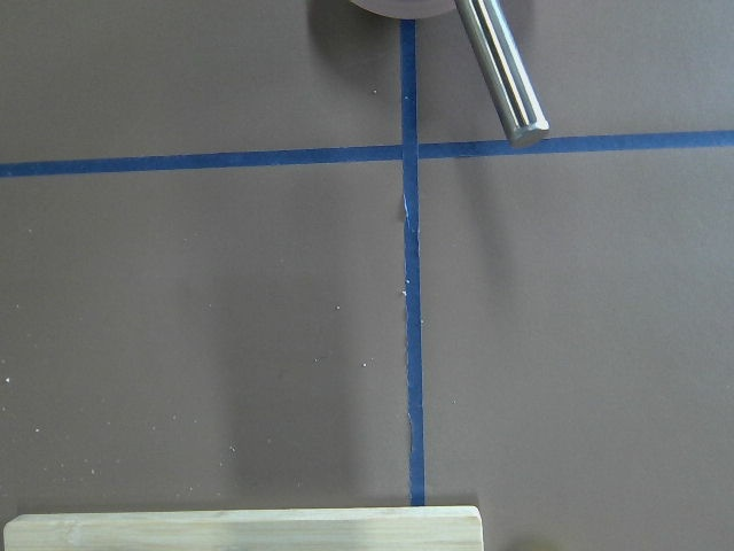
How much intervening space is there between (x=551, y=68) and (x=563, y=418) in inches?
9.12

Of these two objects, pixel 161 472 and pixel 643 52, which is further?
pixel 161 472

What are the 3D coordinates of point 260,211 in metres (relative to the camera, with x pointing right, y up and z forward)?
(-0.075, 0.043, 0.368)

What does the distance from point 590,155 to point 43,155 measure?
1.249 ft

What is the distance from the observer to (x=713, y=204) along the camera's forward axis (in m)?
0.34

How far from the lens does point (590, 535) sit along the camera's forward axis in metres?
0.35

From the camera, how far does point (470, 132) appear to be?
0.35 meters

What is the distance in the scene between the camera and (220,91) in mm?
368

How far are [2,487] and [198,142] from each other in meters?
0.29

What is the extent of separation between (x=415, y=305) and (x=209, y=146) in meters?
0.18

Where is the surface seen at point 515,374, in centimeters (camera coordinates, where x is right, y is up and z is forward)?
(9.8, -6.8, 35.5)

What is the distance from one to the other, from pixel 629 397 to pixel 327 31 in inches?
12.50

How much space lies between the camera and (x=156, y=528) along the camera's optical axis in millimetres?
362

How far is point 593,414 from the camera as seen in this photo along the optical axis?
1.152ft

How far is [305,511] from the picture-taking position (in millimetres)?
363

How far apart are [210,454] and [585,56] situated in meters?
0.37

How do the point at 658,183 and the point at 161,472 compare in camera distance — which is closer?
the point at 658,183

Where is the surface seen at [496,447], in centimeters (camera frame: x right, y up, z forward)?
(8.6, -11.7, 35.7)

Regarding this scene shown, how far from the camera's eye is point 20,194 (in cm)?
38.2

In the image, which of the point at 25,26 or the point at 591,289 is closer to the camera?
the point at 591,289

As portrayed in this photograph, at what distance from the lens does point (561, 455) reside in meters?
0.35
